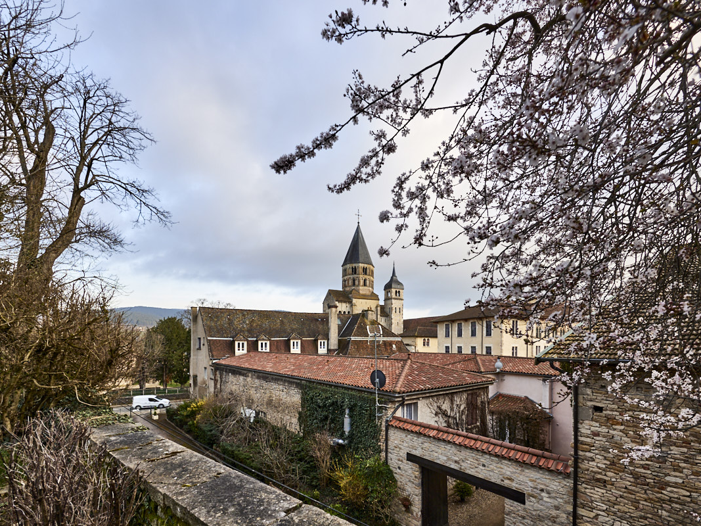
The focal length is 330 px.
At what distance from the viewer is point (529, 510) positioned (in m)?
7.12

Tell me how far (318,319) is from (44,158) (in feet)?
83.1

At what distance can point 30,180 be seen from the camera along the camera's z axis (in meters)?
6.90

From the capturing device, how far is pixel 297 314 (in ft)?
102

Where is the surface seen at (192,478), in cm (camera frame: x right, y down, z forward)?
(-134, 185, 287)

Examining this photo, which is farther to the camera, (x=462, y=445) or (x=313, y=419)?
(x=313, y=419)

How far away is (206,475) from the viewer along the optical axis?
296cm

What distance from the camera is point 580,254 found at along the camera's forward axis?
230cm

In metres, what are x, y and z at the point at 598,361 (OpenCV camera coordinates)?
(4.17, 1.64, 5.23)

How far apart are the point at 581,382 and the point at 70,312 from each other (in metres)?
9.68

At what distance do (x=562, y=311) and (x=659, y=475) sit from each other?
557cm

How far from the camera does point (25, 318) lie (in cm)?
548

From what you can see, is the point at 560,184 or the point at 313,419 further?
the point at 313,419

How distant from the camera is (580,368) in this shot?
5.05 metres

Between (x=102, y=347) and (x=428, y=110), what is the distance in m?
6.99

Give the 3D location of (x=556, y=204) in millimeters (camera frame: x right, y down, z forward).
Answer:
(1578, -445, 2403)

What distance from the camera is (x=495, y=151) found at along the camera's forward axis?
2491 millimetres

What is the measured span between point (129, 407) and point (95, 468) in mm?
28382

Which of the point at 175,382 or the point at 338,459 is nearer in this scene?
the point at 338,459

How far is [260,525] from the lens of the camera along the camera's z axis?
2123 mm

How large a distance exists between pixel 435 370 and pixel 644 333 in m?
11.2

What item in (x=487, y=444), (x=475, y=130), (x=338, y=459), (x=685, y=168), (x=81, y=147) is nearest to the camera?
(x=685, y=168)

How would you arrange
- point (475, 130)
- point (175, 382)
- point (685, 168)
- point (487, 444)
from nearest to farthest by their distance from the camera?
point (685, 168), point (475, 130), point (487, 444), point (175, 382)
